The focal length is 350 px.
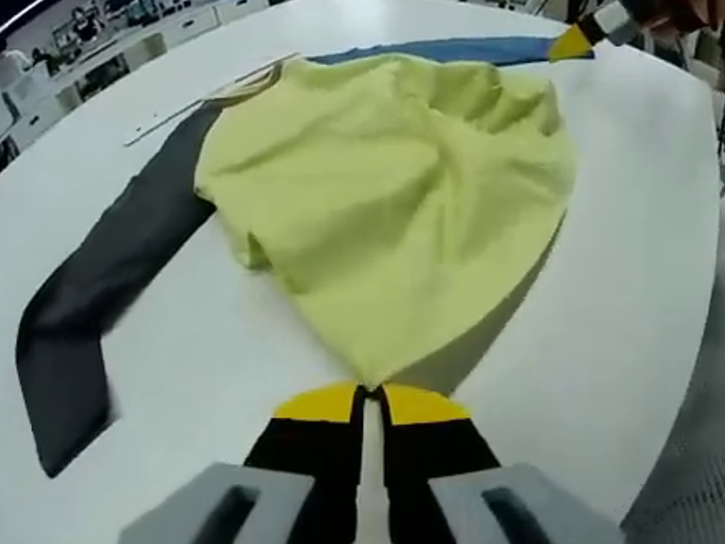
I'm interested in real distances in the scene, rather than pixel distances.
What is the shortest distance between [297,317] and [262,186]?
0.107 metres

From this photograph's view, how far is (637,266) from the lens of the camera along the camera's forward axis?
15.9 cm

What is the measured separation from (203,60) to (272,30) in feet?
0.540

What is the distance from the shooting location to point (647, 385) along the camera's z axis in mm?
121

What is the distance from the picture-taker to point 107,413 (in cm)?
15.0

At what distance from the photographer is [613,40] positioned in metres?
0.193

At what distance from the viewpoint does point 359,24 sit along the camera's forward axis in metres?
0.519

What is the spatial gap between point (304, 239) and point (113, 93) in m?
0.783

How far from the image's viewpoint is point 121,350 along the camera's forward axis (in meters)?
0.176

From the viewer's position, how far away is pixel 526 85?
0.791 ft

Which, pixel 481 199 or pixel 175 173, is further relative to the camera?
pixel 175 173

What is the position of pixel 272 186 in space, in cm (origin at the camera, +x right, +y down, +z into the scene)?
(-6.2, -5.8, 23.2)

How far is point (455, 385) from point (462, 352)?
0.61 inches

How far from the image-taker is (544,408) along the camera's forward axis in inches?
5.10

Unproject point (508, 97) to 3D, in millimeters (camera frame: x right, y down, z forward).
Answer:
(118, -138, 239)

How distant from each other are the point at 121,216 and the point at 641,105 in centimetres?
53.6

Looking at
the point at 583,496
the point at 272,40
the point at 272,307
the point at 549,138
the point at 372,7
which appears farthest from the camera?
the point at 372,7

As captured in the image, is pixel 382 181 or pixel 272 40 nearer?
pixel 382 181

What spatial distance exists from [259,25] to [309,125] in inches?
25.43

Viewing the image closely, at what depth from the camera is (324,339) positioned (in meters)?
0.161

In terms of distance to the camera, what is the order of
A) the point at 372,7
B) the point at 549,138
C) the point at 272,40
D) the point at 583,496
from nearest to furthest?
the point at 583,496 < the point at 549,138 < the point at 272,40 < the point at 372,7

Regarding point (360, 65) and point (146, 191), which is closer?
point (146, 191)

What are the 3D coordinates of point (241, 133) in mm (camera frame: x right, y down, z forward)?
(-112, -126, 291)
